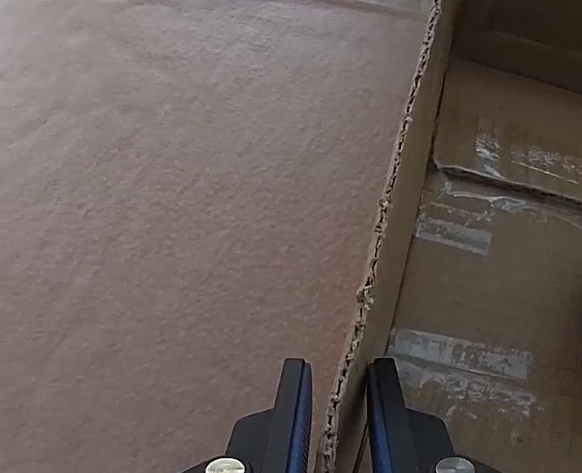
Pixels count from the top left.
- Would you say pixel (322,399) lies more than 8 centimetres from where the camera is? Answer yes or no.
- yes
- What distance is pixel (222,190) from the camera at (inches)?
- 8.0 inches
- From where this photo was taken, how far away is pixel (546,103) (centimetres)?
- 21.7 centimetres
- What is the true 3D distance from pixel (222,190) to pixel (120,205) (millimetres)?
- 44 millimetres
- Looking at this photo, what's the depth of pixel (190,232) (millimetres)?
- 193 millimetres
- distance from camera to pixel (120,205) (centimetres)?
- 20.1 centimetres
